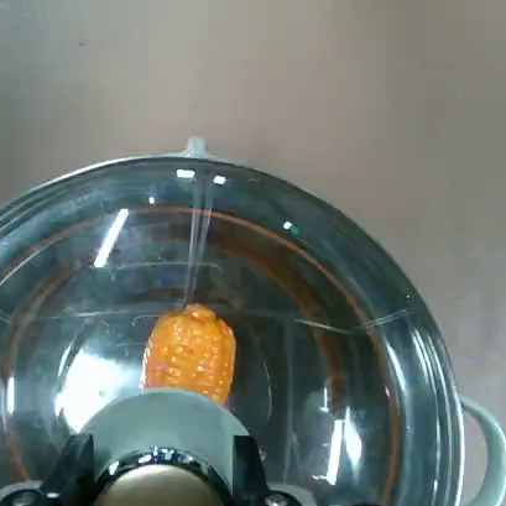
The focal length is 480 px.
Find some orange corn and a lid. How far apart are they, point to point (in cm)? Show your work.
Orange corn: at (189, 355), depth: about 25.4 cm
Lid: at (24, 330), depth: about 23.9 cm
Difference across the image: about 8.4 cm
Depth difference = 25.4 - 23.9 = 1.5 cm
Total distance = sqrt(difference across the image^2 + depth difference^2) = sqrt(8.4^2 + 1.5^2) = 8.5 cm
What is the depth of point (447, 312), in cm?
32.8
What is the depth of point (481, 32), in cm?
32.3
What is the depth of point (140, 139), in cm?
32.2
